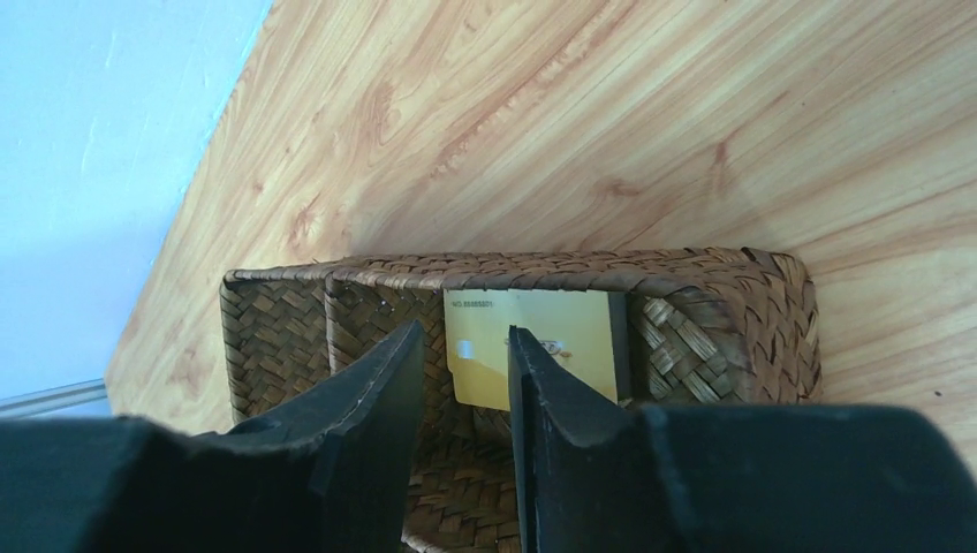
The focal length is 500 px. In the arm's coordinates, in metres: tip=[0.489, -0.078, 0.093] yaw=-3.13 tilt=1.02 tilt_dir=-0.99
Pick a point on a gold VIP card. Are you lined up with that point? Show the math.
Gold VIP card: at (575, 322)
Spot straight below the gripper: (559, 312)
Gap right in the image ≈ 0.006 m
Gap up in the image ≈ -0.003 m
Image right, in the arm's axes = (cos(yaw), sin(yaw)) = (cos(-3.13), sin(-3.13)) = (-1.000, -0.012)
Image up, in the arm's axes = (-sin(yaw), cos(yaw)) = (0.012, -1.000)
Move = gap right * image right + gap up * image up = 0.006 * (-1.000, -0.012) + (-0.003) * (0.012, -1.000) = (-0.006, 0.003) m
Target = tip + move = (0.489, -0.078) + (-0.006, 0.003) = (0.483, -0.075) m
Length of the move = sqrt((-0.006)^2 + 0.003^2) = 0.007 m
Lined up (within 0.02 m)? 0.007 < 0.02, so yes
